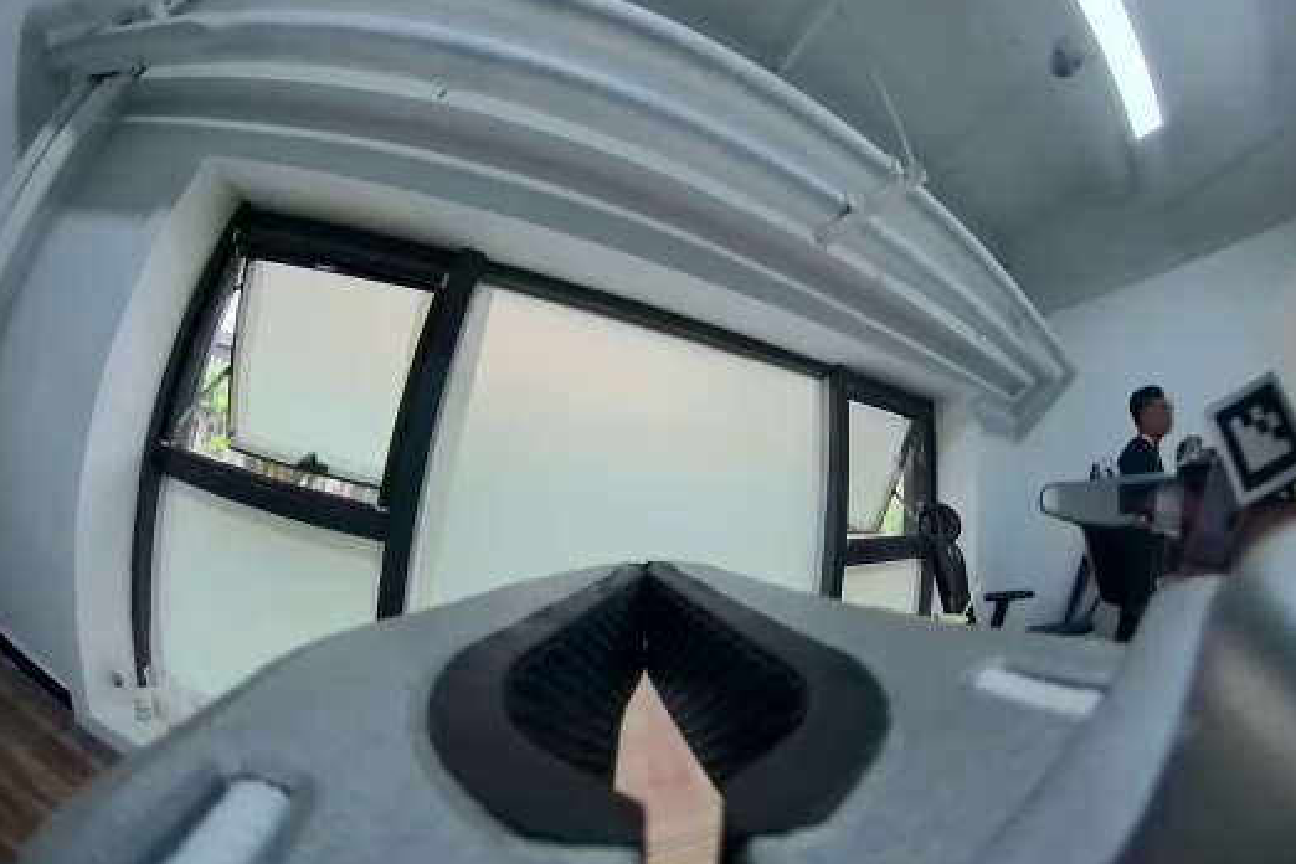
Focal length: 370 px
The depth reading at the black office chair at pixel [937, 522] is 121.8 centimeters.
